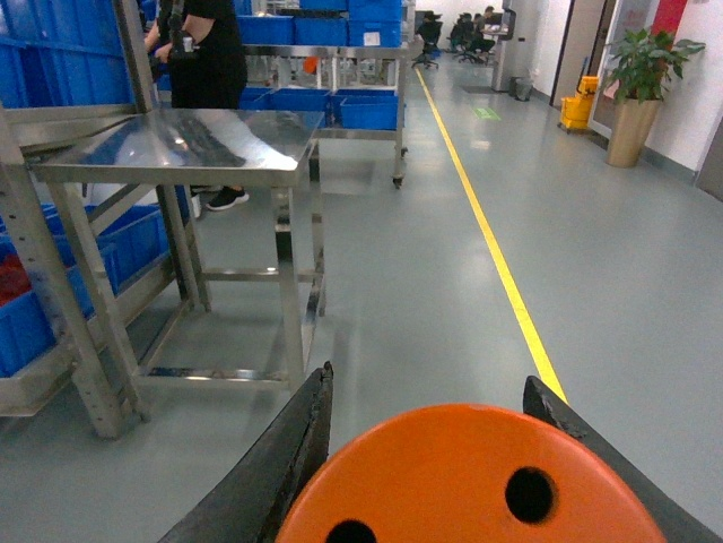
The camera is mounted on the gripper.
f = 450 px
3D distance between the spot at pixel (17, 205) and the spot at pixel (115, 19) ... 71.9 cm
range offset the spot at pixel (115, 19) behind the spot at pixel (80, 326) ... 19.6 cm
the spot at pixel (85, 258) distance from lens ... 106.1 cm
